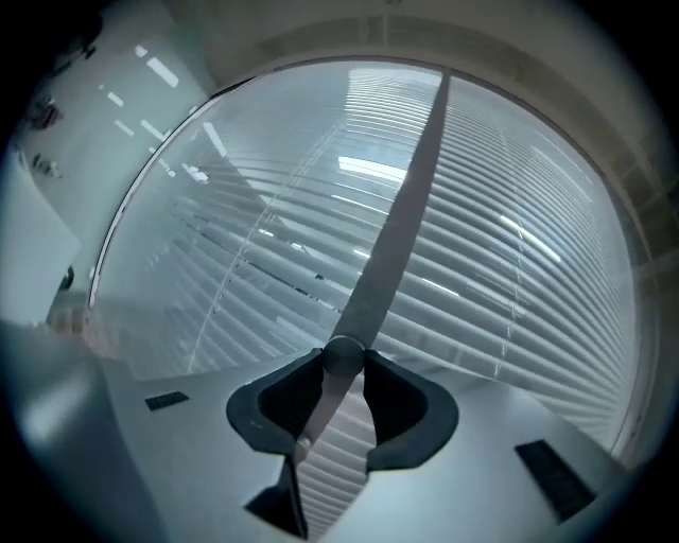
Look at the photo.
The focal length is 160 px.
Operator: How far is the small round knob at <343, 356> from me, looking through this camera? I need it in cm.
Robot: 10.8
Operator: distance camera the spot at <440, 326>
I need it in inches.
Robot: 4.7
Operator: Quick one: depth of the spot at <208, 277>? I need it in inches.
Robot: 6.8
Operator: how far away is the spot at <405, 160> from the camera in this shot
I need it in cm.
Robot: 17.5
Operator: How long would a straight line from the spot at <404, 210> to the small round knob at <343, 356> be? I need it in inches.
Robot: 5.6
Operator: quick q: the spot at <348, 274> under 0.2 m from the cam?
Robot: yep
